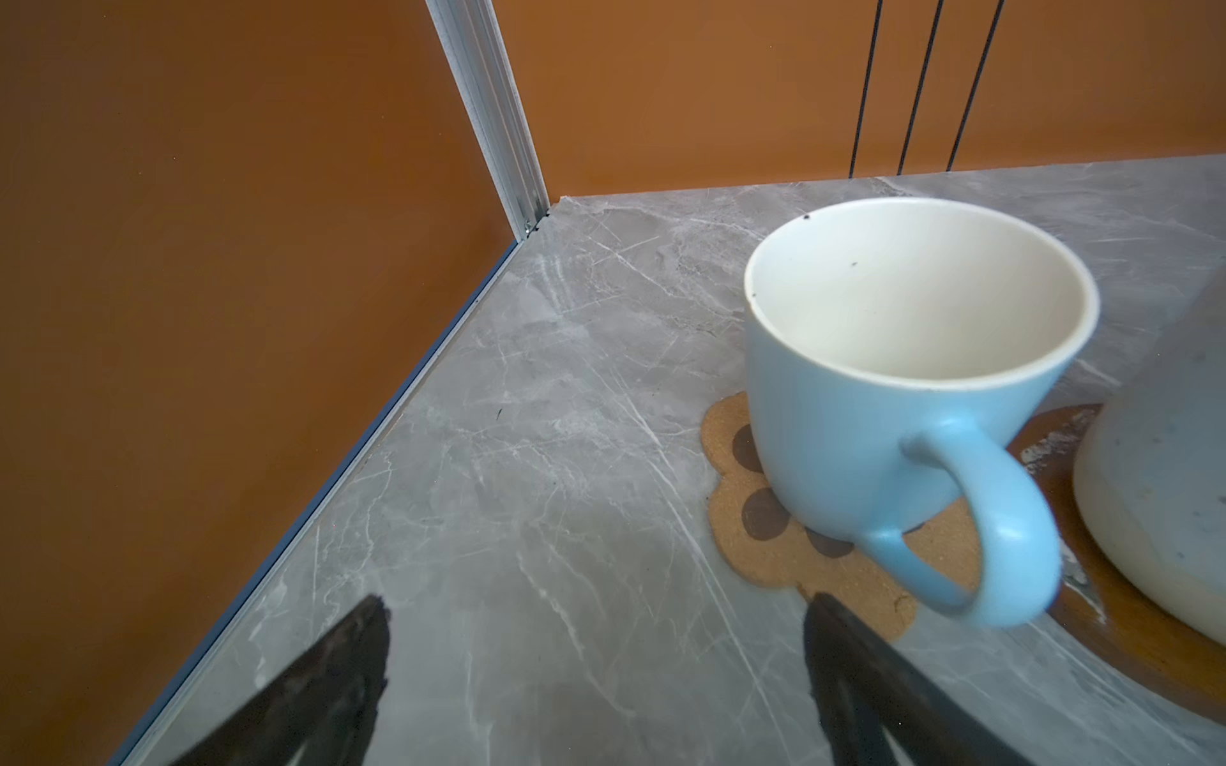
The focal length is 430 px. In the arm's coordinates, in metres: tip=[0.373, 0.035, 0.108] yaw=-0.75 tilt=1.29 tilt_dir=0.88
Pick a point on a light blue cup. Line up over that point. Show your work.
Light blue cup: pixel (926, 307)
Where the gripper would land: (646, 721)
Offset right in the picture ≈ 0.120 m
Offset up in the picture ≈ 0.091 m
Picture right, in the arm's axes = (cos(yaw), sin(yaw)) = (cos(-0.75), sin(-0.75)) = (0.732, -0.682)
Picture up, in the arm's axes = (-sin(yaw), cos(yaw)) = (0.682, 0.732)
Move = offset right · picture right + offset up · picture up = 0.120 · (0.732, -0.682) + 0.091 · (0.682, 0.732) = (0.150, -0.015) m
Goal = tip + move = (0.373, 0.035) + (0.150, -0.015) = (0.523, 0.020) m
Length of the move = √(0.150² + (-0.015)²) = 0.151 m
Lined up to begin with (within 0.02 m)? 0.151 ≥ 0.02, so no
